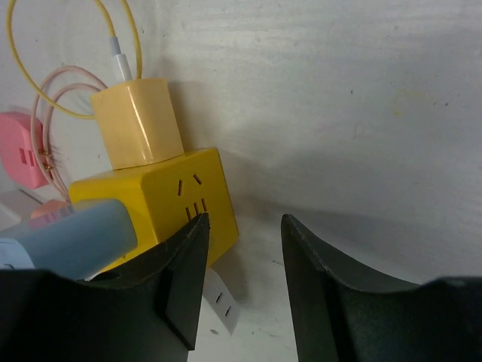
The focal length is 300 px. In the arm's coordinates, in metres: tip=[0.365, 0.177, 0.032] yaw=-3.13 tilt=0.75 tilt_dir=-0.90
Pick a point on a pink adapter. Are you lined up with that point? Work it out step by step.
Pink adapter: at (17, 157)
Going straight down, the gripper lands at: (264, 207)
Error right in the image ≈ -0.236 m
Error up in the image ≈ 0.007 m
Image right, in the arm's axes = (cos(yaw), sin(yaw)) = (cos(-3.13), sin(-3.13)) = (-1.000, -0.012)
Image up, in the arm's axes = (-sin(yaw), cos(yaw)) = (0.012, -1.000)
Move = error right · image right + error up · image up = -0.236 · (-1.000, -0.012) + 0.007 · (0.012, -1.000) = (0.236, -0.004) m
Target = tip + move = (0.365, 0.177) + (0.236, -0.004) = (0.601, 0.173) m
Distance to move = √(0.236² + (-0.004)²) = 0.236 m
Lined up (within 0.02 m)? 0.236 ≥ 0.02, so no
